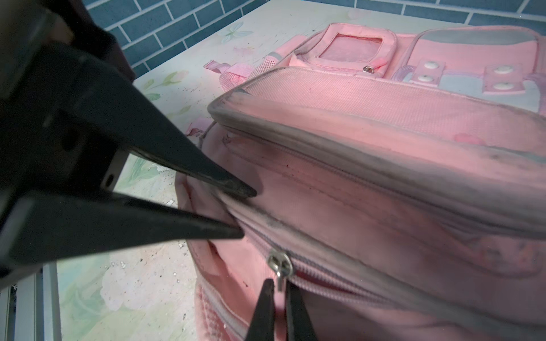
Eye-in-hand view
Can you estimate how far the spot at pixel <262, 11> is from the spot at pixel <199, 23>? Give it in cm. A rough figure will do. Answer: Somewhere around 19 cm.
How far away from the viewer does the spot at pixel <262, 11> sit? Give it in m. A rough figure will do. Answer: Approximately 0.58 m.
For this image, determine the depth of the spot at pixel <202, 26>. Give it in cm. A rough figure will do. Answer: The spot at pixel <202, 26> sits about 58 cm away.
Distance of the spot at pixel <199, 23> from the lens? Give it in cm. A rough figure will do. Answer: I'd estimate 57 cm.
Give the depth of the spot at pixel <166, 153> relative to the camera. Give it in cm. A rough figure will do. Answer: Depth: 7 cm.
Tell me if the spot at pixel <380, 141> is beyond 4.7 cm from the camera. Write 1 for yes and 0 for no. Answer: 1
